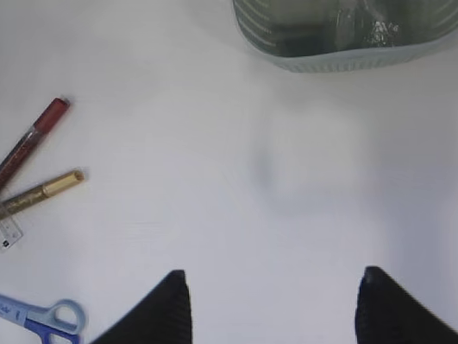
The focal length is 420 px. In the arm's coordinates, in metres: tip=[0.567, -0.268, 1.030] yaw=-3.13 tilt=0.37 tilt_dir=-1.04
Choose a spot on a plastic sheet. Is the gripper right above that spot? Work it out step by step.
Plastic sheet: pixel (364, 26)
Where the gripper would land: (319, 192)
Offset right in the image ≈ 0.033 m
Offset up in the image ≈ 0.128 m
Image right, in the arm's axes = (cos(yaw), sin(yaw)) = (cos(-3.13), sin(-3.13)) = (-1.000, -0.012)
Image up, in the arm's axes = (-sin(yaw), cos(yaw)) = (0.012, -1.000)
Move = offset right · image right + offset up · image up = 0.033 · (-1.000, -0.012) + 0.128 · (0.012, -1.000) = (-0.031, -0.128) m
New position = tip + move = (0.567, -0.268) + (-0.031, -0.128) = (0.536, -0.396) m
Length of the move = √((-0.031)² + (-0.128)²) = 0.132 m
Lined up (within 0.02 m)? 0.132 ≥ 0.02, so no
